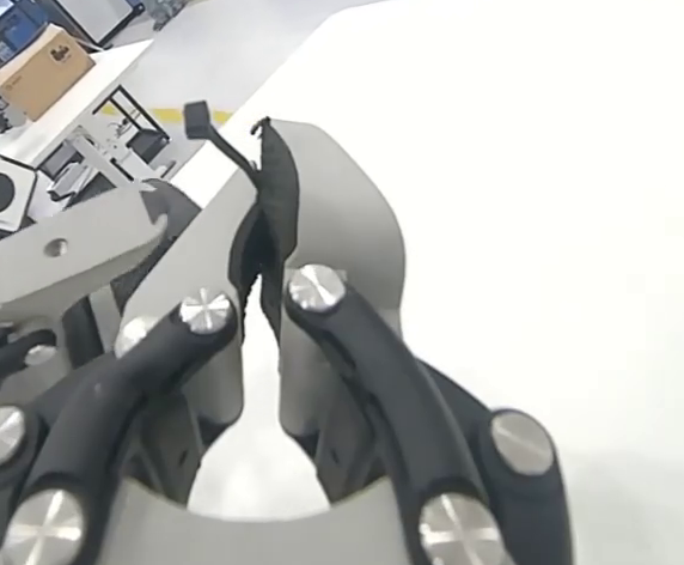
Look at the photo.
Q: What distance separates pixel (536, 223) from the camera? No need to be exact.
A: about 313 mm
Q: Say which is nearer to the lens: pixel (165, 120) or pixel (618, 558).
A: pixel (618, 558)
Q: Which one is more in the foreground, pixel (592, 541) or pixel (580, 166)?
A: pixel (592, 541)
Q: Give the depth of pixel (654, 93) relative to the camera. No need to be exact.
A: about 318 mm
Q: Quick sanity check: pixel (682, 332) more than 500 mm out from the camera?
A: no
